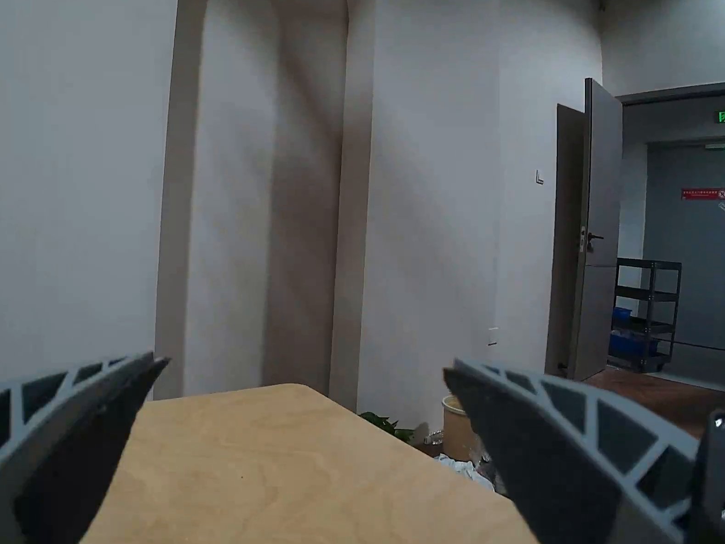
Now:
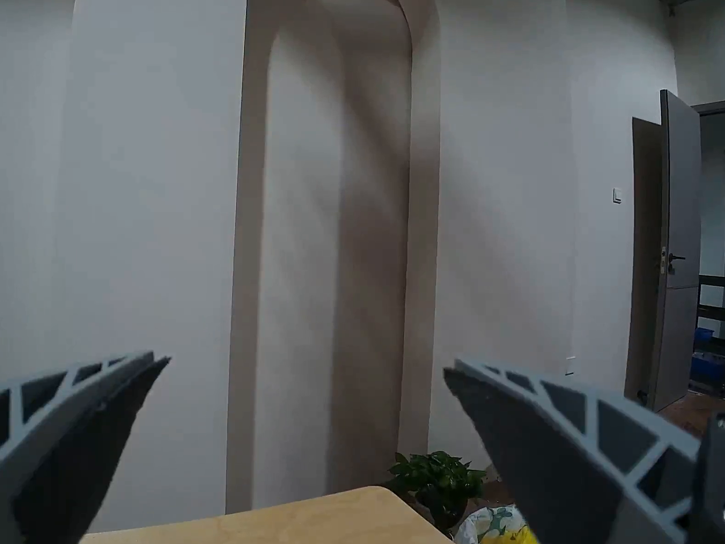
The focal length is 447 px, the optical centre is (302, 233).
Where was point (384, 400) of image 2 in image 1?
[315, 364]
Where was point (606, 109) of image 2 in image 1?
[532, 94]
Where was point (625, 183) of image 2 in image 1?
[548, 165]
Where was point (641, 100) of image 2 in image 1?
[566, 87]
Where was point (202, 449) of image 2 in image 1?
hidden
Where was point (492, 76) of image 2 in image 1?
[424, 50]
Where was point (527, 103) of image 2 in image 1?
[457, 79]
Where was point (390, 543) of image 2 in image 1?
[306, 422]
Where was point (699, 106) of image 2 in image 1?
[623, 96]
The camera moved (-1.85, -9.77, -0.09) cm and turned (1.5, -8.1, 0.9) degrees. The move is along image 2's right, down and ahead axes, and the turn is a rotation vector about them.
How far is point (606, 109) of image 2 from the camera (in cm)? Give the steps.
Same point in image 1: (532, 94)
Lens distortion: too large to triangulate
Estimated depth: about 263.9 cm
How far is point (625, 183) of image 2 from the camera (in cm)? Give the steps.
Same point in image 1: (548, 165)
Lens distortion: too large to triangulate
Estimated depth: about 272.7 cm
